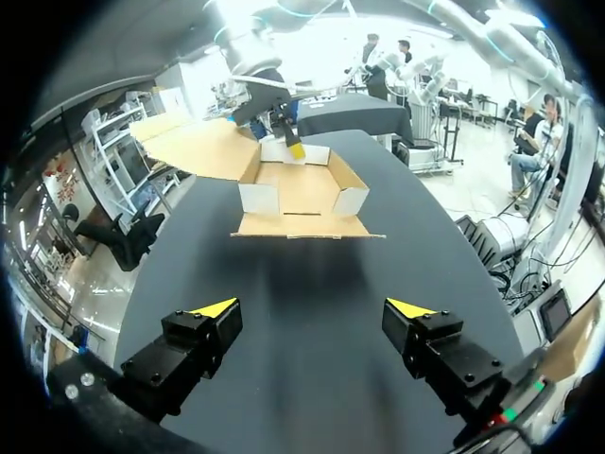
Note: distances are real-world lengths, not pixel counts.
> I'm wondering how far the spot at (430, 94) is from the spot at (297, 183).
183.1 centimetres
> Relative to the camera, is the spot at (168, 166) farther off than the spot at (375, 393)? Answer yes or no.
yes
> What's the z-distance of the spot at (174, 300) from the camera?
29.0 centimetres
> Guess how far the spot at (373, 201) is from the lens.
37.1 centimetres
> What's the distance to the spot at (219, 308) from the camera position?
9.3 centimetres
